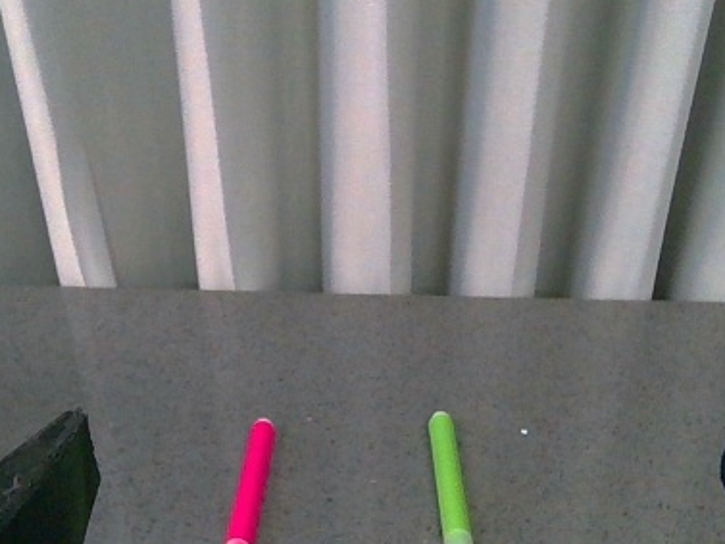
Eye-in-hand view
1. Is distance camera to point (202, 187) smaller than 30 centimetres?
no
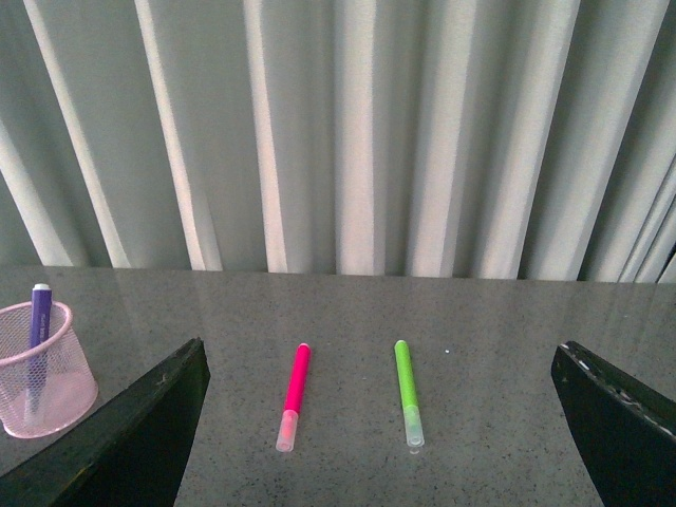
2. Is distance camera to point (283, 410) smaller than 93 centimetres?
yes
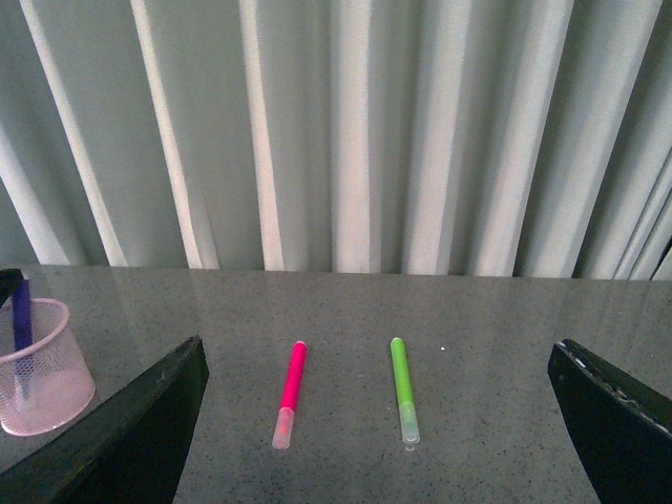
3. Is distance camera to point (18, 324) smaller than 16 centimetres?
no
